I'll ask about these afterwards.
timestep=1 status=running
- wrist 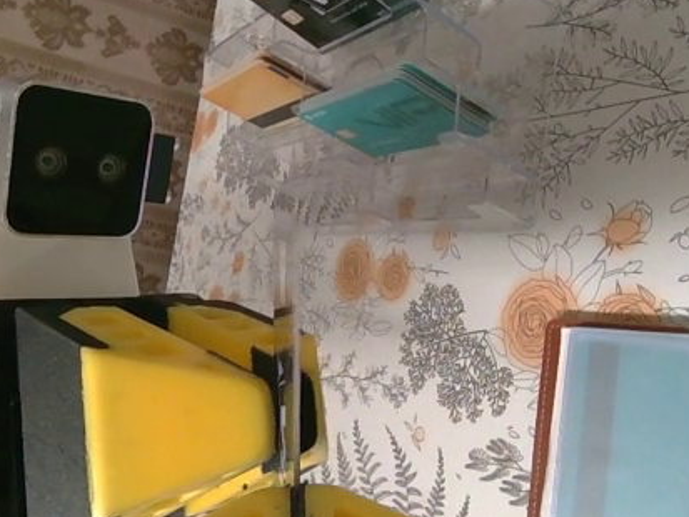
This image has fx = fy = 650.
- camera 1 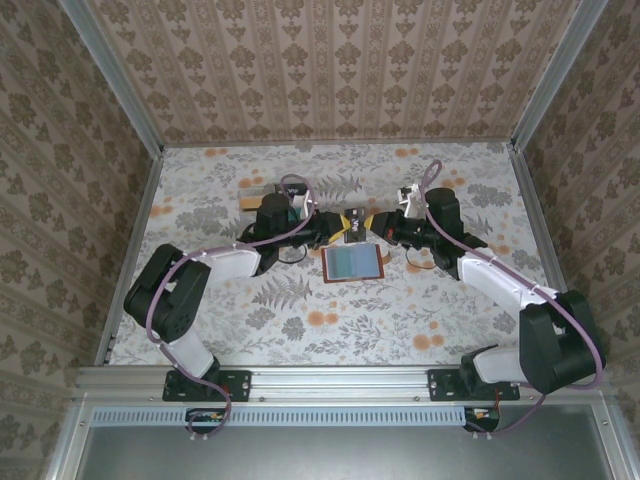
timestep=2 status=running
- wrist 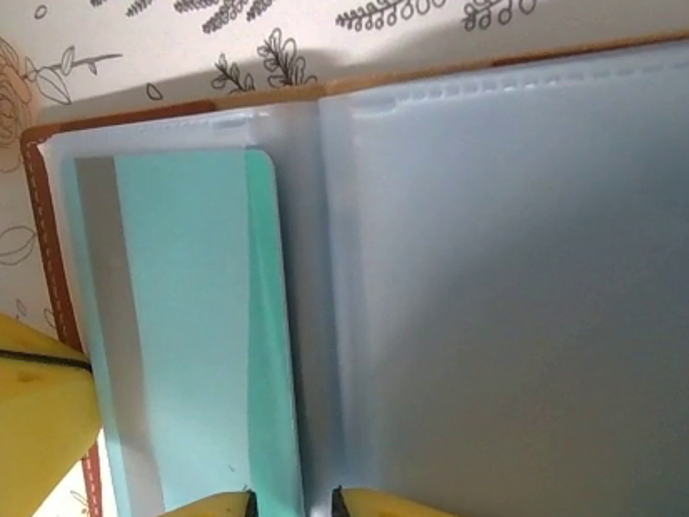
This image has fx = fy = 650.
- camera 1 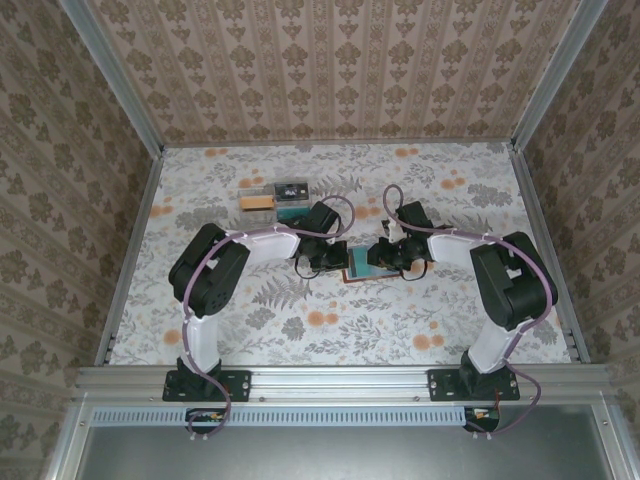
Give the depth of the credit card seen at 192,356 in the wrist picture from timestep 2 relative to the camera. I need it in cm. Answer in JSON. {"answer_cm": 10.5}
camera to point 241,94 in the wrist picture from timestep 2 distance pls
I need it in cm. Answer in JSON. {"answer_cm": 10.2}
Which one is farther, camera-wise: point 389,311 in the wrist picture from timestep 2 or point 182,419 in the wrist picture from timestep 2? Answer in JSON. {"answer": "point 182,419 in the wrist picture from timestep 2"}
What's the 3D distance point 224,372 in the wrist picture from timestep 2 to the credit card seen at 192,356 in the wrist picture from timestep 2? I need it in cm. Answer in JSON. {"answer_cm": 0.8}
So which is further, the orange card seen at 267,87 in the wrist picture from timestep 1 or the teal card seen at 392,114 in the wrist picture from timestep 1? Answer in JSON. {"answer": "orange card"}
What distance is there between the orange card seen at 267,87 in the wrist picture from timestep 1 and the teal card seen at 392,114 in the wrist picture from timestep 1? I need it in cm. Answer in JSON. {"answer_cm": 9.3}
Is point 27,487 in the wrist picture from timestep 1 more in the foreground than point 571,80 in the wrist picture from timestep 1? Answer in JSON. {"answer": true}
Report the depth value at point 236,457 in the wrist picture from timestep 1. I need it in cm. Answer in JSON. {"answer_cm": 12.2}
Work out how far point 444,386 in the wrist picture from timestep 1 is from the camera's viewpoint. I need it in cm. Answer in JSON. {"answer_cm": 33.0}
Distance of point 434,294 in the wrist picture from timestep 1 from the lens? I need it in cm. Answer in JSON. {"answer_cm": 34.9}
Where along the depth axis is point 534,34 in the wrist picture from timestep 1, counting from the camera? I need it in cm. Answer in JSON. {"answer_cm": 32.0}
